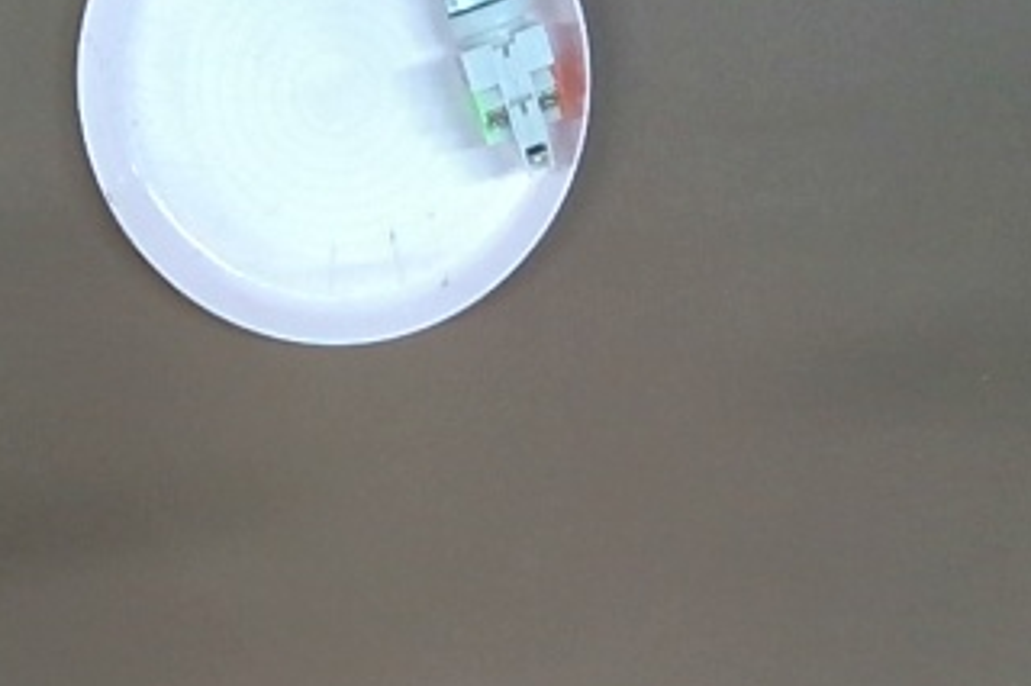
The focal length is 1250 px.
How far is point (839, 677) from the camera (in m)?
0.561
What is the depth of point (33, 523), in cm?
53.1
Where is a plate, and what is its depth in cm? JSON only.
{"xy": [288, 149], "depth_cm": 47.2}
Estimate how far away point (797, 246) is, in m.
0.488
